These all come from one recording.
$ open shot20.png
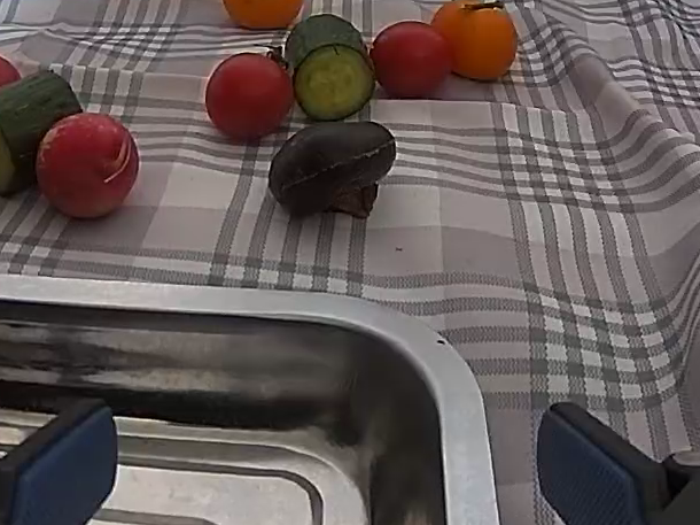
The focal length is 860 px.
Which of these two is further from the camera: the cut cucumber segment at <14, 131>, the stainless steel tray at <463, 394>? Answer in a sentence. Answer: Between the cut cucumber segment at <14, 131> and the stainless steel tray at <463, 394>, the object deeper in the scene is the cut cucumber segment.
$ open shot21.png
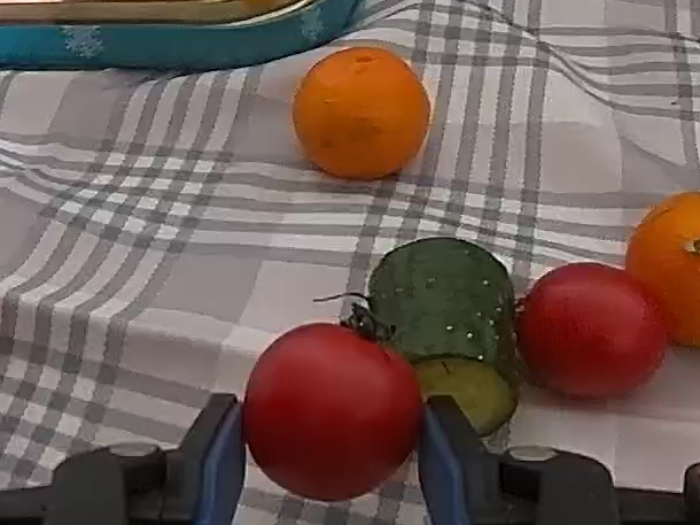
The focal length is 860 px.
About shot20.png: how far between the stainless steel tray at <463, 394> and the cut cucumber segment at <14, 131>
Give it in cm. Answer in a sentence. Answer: The actual distance between the stainless steel tray at <463, 394> and the cut cucumber segment at <14, 131> is close to 18.1 centimetres.
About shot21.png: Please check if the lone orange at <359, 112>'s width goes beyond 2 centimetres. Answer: Yes.
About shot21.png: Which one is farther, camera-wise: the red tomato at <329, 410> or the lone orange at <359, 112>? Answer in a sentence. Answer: Out of the red tomato at <329, 410> and the lone orange at <359, 112>, the one further from the camera is the lone orange.
